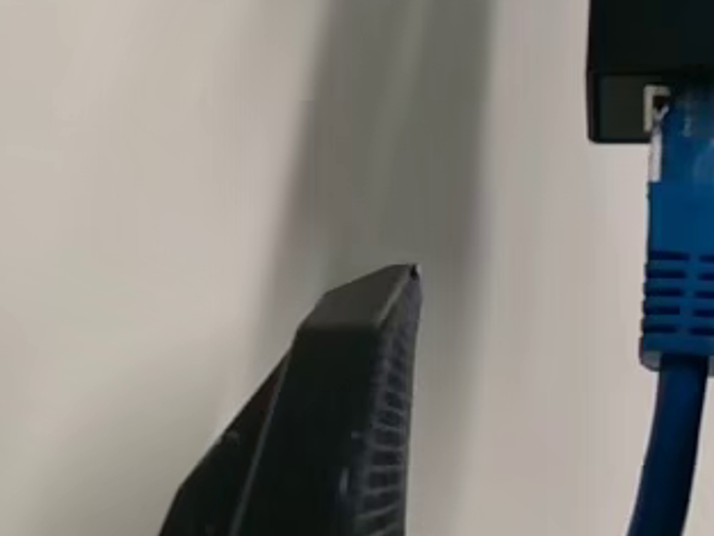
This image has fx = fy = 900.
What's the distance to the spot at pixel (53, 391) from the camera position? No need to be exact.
About 0.13 m
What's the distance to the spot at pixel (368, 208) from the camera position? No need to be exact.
About 0.18 m
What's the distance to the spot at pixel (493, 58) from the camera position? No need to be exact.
About 0.23 m
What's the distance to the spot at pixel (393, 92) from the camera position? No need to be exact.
About 0.20 m
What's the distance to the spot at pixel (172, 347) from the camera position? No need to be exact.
About 0.14 m
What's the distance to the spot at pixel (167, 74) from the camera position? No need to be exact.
About 0.16 m
